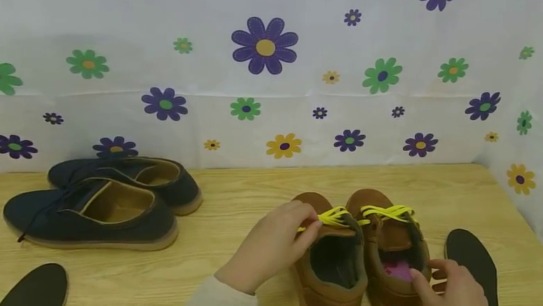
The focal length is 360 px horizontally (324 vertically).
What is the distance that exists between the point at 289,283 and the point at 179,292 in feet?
0.519

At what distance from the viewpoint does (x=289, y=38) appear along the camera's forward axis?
0.550 m

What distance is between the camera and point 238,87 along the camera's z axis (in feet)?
1.991

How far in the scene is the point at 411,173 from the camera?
2.380 feet

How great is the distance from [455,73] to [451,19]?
0.107 m

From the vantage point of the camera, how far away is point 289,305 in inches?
19.83

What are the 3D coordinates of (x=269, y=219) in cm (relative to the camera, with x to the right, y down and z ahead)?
(-0.2, 8.4, 40.5)

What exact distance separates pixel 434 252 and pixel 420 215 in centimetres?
8.8

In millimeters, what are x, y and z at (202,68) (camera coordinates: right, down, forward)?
(-104, -143, 581)

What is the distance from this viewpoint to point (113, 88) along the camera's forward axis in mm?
599

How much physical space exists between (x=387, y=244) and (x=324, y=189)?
0.707 ft

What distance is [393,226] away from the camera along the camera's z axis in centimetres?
52.1

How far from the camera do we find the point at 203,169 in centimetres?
71.7

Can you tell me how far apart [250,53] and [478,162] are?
55.9 cm

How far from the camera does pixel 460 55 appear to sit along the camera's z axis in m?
0.592

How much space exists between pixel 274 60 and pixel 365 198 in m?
0.290

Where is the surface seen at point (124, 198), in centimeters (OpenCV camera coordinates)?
(-22.9, 8.0, 59.3)

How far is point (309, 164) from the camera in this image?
73.4 cm
